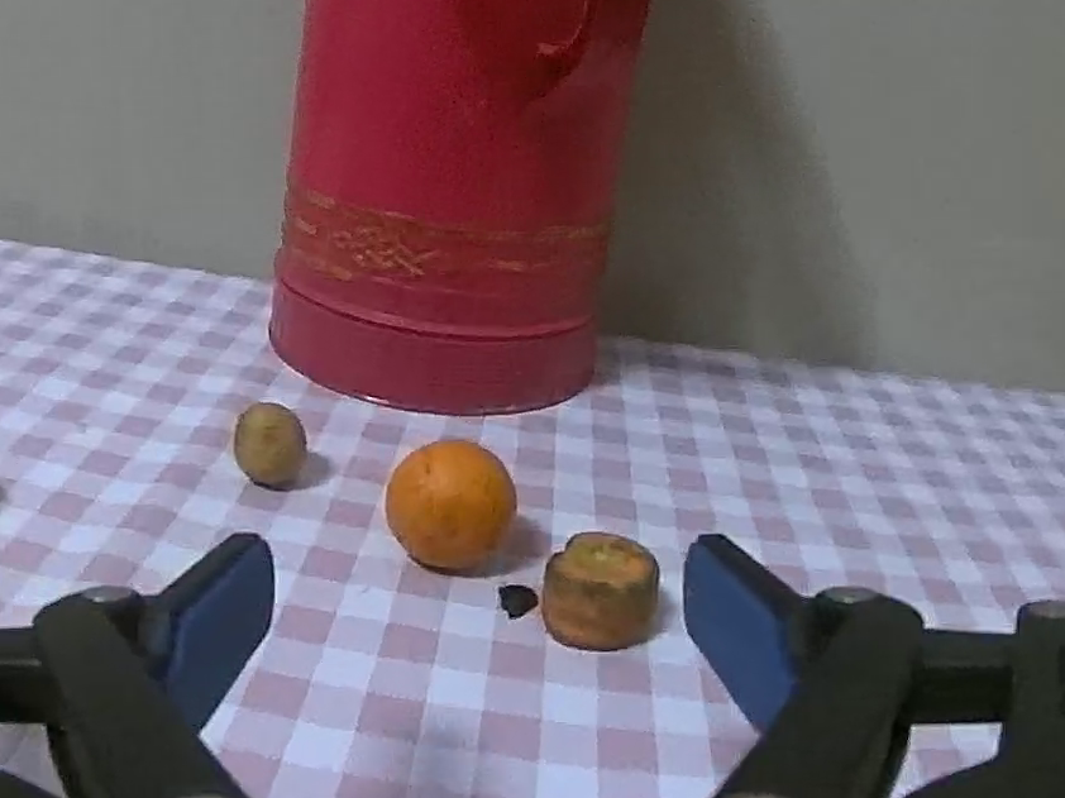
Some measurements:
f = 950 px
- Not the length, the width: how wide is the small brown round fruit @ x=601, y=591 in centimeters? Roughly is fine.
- 3 cm
